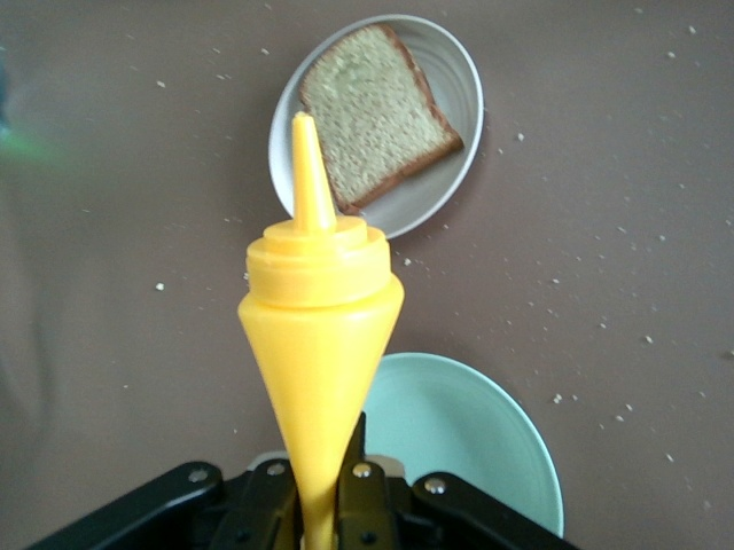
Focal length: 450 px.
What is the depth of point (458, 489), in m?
0.107
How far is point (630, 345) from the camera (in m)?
0.292
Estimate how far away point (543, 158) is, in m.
0.330
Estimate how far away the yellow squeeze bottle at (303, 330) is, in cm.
11.5
